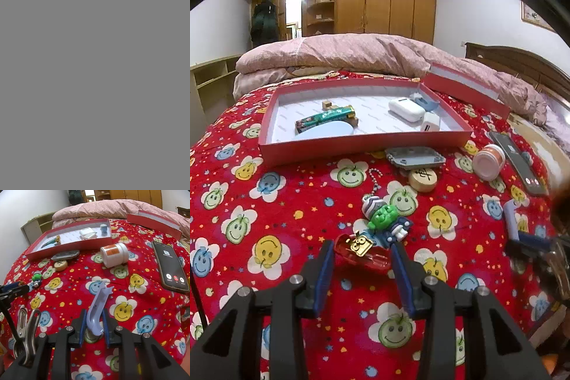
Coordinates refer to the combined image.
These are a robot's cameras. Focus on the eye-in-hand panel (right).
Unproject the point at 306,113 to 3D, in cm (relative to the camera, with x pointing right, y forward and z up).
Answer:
(-11.0, 24.1, 11.9)

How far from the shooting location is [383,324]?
10.3 centimetres

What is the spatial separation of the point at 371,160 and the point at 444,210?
0.312 ft

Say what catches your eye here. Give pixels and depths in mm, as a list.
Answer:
- wooden disc [423,177]: 182 mm
- gold charm [361,253]: 109 mm
- red tray [363,143]: 187 mm
- grey plate [414,156]: 202 mm
- green tube [325,117]: 209 mm
- pink quilt [339,52]: 589 mm

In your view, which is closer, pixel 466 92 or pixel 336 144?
pixel 336 144

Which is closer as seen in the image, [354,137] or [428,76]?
[354,137]

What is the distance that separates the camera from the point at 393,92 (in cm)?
32.1

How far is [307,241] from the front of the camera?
133mm

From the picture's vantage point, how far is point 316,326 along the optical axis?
0.095 metres

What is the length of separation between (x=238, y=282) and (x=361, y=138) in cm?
17.9

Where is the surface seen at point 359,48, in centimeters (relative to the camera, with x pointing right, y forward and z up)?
(-7.1, 61.2, 63.0)

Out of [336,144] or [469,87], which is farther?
[469,87]

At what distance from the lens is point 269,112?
7.74 inches

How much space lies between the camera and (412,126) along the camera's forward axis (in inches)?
10.03

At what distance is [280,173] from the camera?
0.553ft

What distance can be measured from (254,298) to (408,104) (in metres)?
0.293

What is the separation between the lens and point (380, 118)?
0.835 ft

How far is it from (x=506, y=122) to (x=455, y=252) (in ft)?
1.391
